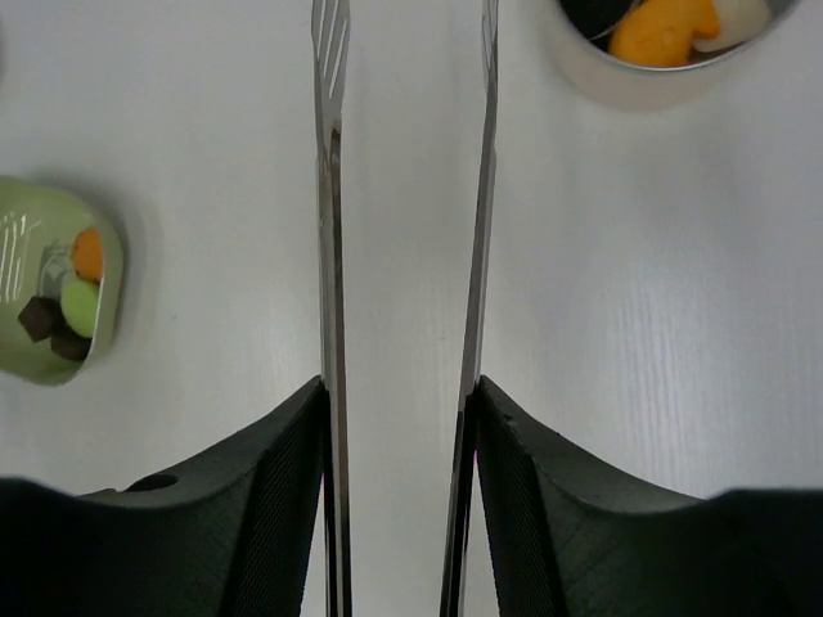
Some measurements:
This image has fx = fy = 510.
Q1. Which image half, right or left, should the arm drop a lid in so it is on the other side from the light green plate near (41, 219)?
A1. Right.

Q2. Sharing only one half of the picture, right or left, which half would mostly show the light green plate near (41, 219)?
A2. Left.

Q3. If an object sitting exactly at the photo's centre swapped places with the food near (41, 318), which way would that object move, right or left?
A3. Left.

